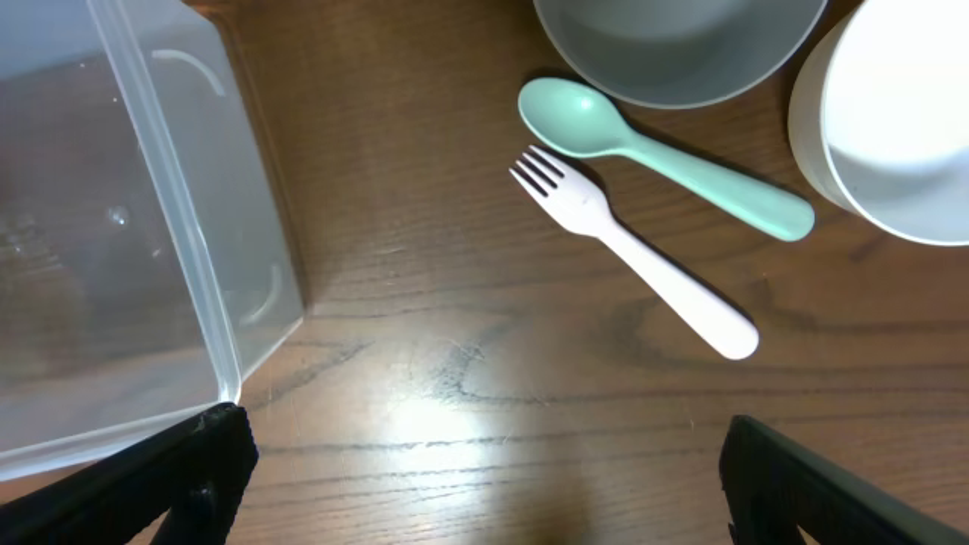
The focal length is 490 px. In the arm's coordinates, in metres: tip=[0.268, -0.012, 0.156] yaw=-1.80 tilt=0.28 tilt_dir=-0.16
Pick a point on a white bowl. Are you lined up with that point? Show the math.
White bowl: pixel (880, 99)
Spot straight below the gripper: (487, 288)
Error right in the image: about 0.190 m
Error up in the image: about 0.097 m
Image right, in the arm's axes = (cos(yaw), sin(yaw)) = (cos(-1.80), sin(-1.80)) = (-0.227, -0.974)
Image up, in the arm's axes = (-sin(yaw), cos(yaw)) = (0.974, -0.227)
Move = error right * image right + error up * image up = 0.190 * (-0.227, -0.974) + 0.097 * (0.974, -0.227) = (0.051, -0.207) m
Target = tip + move = (0.268, -0.012) + (0.051, -0.207) = (0.319, -0.219) m
Length of the move = sqrt(0.051^2 + (-0.207)^2) = 0.213 m
Lined up (within 0.02 m)? 0.213 >= 0.02, so no
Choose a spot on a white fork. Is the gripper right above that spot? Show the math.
White fork: pixel (570, 197)
Spot straight below the gripper: (487, 288)
Error right in the image: about 0.041 m
Error up in the image: about 0.048 m
Image right, in the arm's axes = (cos(yaw), sin(yaw)) = (cos(-1.80), sin(-1.80)) = (-0.227, -0.974)
Image up, in the arm's axes = (-sin(yaw), cos(yaw)) = (0.974, -0.227)
Move = error right * image right + error up * image up = 0.041 * (-0.227, -0.974) + 0.048 * (0.974, -0.227) = (0.037, -0.051) m
Target = tip + move = (0.268, -0.012) + (0.037, -0.051) = (0.305, -0.063) m
Length of the move = sqrt(0.037^2 + (-0.051)^2) = 0.063 m
Lined up (within 0.02 m)? 0.063 >= 0.02, so no
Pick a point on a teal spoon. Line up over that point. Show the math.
Teal spoon: pixel (570, 114)
Spot straight below the gripper: (487, 288)
Error right in the image: about 0.039 m
Error up in the image: about 0.087 m
Image right, in the arm's axes = (cos(yaw), sin(yaw)) = (cos(-1.80), sin(-1.80)) = (-0.227, -0.974)
Image up, in the arm's axes = (-sin(yaw), cos(yaw)) = (0.974, -0.227)
Move = error right * image right + error up * image up = 0.039 * (-0.227, -0.974) + 0.087 * (0.974, -0.227) = (0.076, -0.058) m
Target = tip + move = (0.268, -0.012) + (0.076, -0.058) = (0.344, -0.070) m
Length of the move = sqrt(0.076^2 + (-0.058)^2) = 0.096 m
Lined up to begin with (within 0.02 m)? 0.096 >= 0.02, so no
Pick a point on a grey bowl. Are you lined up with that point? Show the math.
Grey bowl: pixel (674, 53)
Spot straight below the gripper: (487, 288)
Error right in the image: about 0.090 m
Error up in the image: about 0.117 m
Image right, in the arm's axes = (cos(yaw), sin(yaw)) = (cos(-1.80), sin(-1.80)) = (-0.227, -0.974)
Image up, in the arm's axes = (-sin(yaw), cos(yaw)) = (0.974, -0.227)
Move = error right * image right + error up * image up = 0.090 * (-0.227, -0.974) + 0.117 * (0.974, -0.227) = (0.094, -0.114) m
Target = tip + move = (0.268, -0.012) + (0.094, -0.114) = (0.362, -0.126) m
Length of the move = sqrt(0.094^2 + (-0.114)^2) = 0.148 m
Lined up (within 0.02 m)? 0.148 >= 0.02, so no
